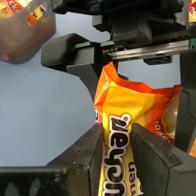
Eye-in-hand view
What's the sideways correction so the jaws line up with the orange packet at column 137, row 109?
0.012 m to the right
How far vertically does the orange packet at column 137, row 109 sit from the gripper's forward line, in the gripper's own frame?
0.014 m up
